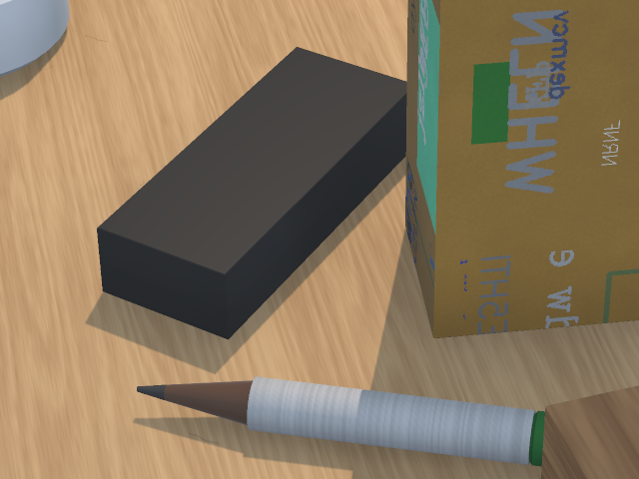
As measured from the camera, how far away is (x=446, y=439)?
63.1 cm

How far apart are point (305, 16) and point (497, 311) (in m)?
0.188

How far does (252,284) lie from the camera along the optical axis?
0.683 metres

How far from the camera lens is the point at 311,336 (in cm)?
68.1

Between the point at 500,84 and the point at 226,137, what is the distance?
0.124 m

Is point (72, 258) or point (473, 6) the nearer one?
point (473, 6)

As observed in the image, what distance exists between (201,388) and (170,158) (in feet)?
0.426

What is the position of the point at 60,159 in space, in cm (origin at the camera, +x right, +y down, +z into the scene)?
(-8.6, -2.7, 75.5)

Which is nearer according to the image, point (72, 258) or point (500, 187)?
point (500, 187)

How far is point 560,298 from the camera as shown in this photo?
67.5cm

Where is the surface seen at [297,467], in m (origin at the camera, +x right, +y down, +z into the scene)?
(-0.006, 0.064, 0.637)

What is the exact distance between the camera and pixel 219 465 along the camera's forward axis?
25.11 inches

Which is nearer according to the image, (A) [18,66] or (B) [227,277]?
(B) [227,277]

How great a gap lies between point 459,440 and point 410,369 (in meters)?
0.044

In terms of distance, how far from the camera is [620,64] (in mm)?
626

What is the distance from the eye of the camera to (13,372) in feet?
2.199

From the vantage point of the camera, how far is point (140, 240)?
67.9 centimetres
